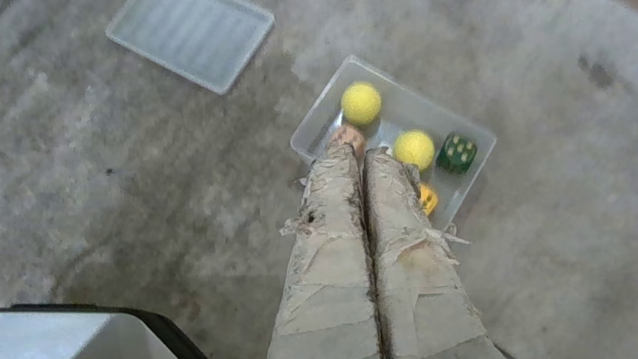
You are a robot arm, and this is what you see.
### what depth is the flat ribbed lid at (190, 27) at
83.0 cm.

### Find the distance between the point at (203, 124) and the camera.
77.4 cm.

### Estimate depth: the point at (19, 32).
84.9 cm.

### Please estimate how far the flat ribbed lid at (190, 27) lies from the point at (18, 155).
37.1 cm.

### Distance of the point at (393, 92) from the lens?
72.0 cm.

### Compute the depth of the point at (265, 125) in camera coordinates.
76.7 cm.

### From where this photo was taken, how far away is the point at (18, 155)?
77.4 cm.

